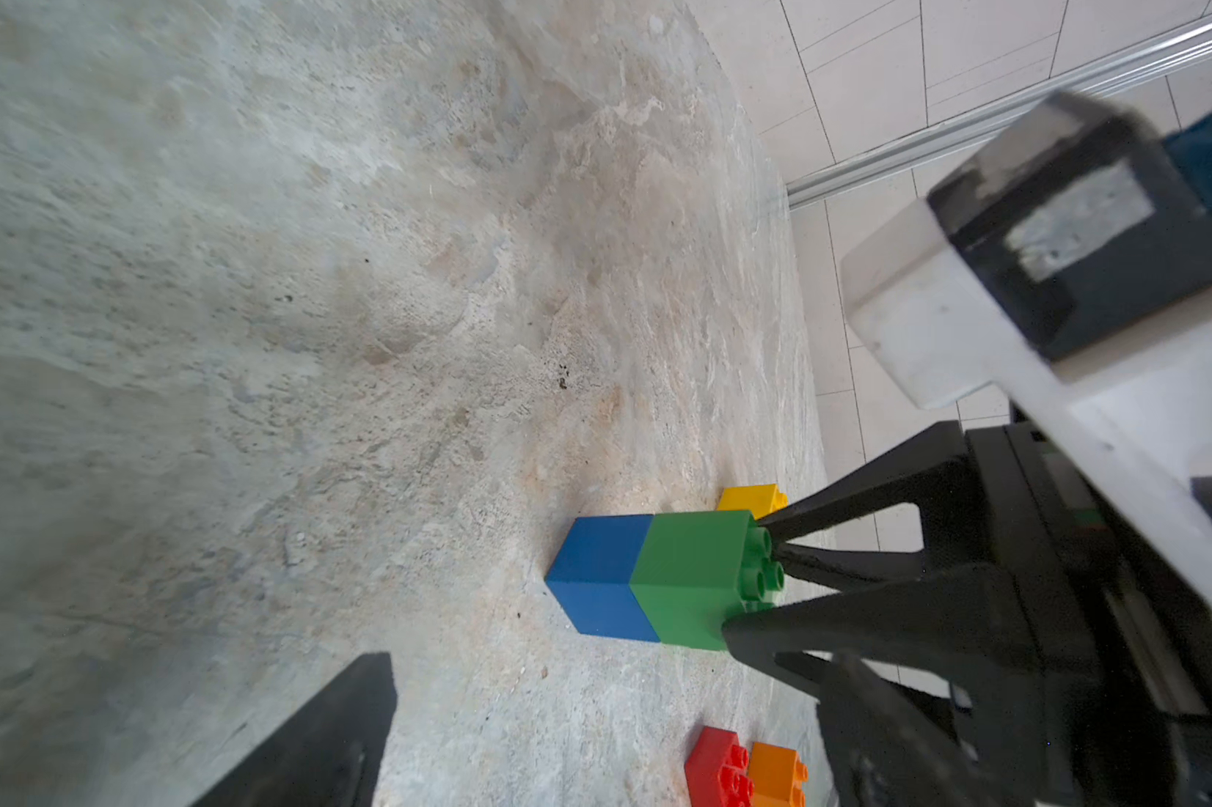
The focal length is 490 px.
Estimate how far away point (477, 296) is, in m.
0.177
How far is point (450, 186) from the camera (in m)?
0.174
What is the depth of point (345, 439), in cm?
12.9
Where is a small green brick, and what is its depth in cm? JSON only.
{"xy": [706, 576], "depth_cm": 15.8}
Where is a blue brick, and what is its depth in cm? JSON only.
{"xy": [589, 576], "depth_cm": 17.6}
